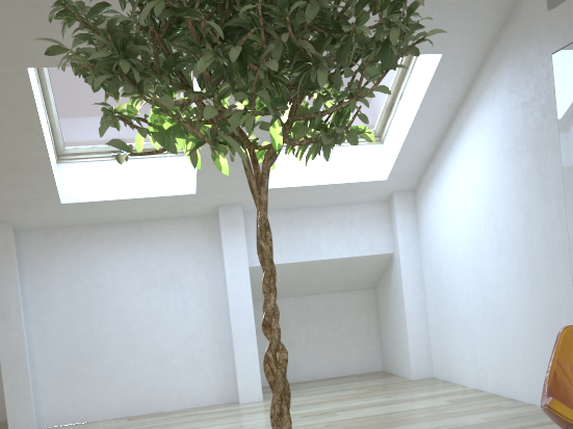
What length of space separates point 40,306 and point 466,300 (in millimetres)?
3528

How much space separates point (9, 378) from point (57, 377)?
39 centimetres

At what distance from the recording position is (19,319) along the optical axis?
7.75 metres

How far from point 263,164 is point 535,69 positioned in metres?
4.14

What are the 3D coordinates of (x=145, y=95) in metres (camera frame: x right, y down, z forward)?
(-0.28, -0.24, 1.96)

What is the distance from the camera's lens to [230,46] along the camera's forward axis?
6.04 ft

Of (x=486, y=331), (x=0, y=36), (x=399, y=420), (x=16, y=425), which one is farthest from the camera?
(x=16, y=425)

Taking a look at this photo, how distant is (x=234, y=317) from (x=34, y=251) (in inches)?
67.4

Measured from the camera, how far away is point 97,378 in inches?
314

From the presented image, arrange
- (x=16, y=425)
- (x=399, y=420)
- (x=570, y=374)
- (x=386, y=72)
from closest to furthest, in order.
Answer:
(x=386, y=72)
(x=570, y=374)
(x=399, y=420)
(x=16, y=425)

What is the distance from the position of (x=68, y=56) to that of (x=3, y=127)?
4.84 m

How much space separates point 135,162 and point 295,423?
102 inches

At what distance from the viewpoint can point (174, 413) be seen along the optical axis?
781 centimetres

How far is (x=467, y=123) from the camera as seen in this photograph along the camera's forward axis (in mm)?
7001

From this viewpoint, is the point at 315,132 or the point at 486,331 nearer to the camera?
the point at 315,132

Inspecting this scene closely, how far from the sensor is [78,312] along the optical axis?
7.98 meters

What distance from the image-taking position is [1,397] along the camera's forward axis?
28.4 ft

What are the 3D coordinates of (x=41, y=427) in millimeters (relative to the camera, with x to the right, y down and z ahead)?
(-2028, 1779, 7862)

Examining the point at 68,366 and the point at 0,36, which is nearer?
the point at 0,36

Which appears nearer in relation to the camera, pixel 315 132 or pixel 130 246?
pixel 315 132

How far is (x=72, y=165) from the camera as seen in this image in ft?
25.2

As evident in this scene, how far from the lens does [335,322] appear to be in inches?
362

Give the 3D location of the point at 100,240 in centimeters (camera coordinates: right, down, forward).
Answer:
(-155, 23, 806)
